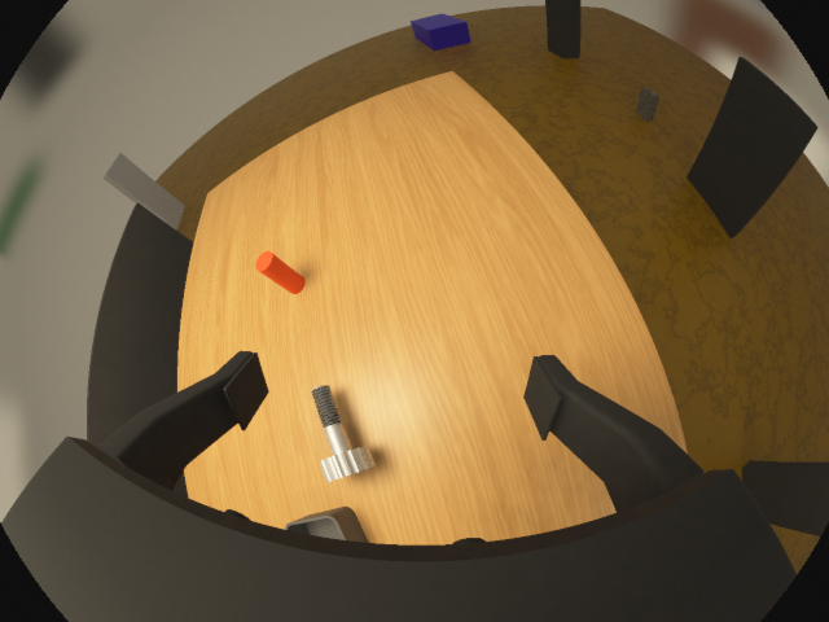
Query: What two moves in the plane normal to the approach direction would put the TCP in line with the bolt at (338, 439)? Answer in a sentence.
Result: 60 mm to the left and 134 mm down should do it.
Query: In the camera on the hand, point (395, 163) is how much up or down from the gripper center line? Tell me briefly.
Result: Around 107 mm up, I think.
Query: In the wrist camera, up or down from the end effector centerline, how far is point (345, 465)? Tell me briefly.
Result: 137 mm down in the wrist view.
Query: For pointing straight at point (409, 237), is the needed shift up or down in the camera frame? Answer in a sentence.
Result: Shift up, then it points at point (409, 237).
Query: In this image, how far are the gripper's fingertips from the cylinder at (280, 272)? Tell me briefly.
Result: 254 mm from the fingertips.
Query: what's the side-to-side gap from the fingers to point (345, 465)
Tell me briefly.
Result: Probably 49 mm to the left.
